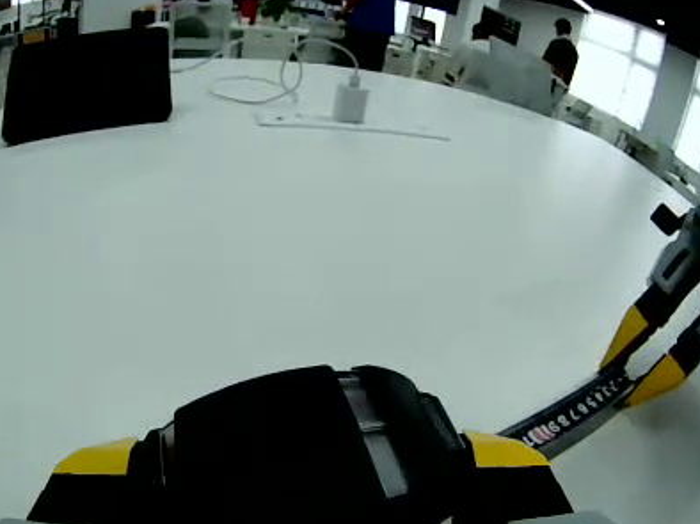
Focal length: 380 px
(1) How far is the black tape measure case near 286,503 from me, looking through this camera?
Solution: 6.0 cm
